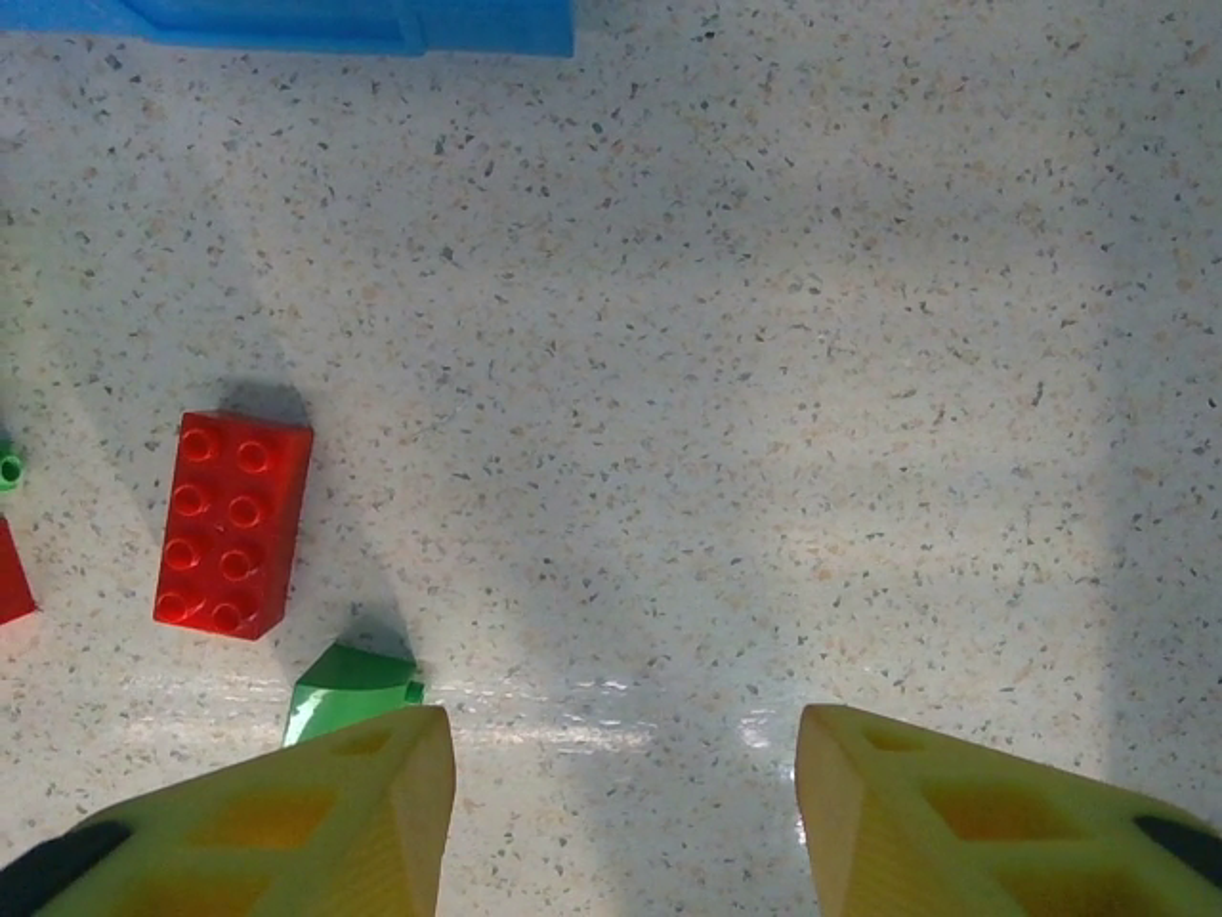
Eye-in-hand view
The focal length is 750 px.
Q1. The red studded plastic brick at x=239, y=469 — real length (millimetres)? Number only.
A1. 63

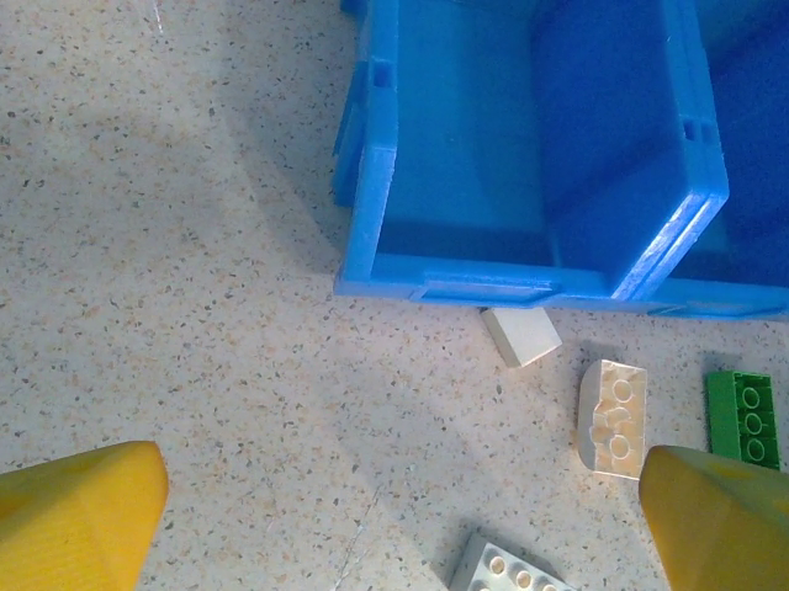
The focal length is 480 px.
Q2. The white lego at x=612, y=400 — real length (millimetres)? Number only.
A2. 63

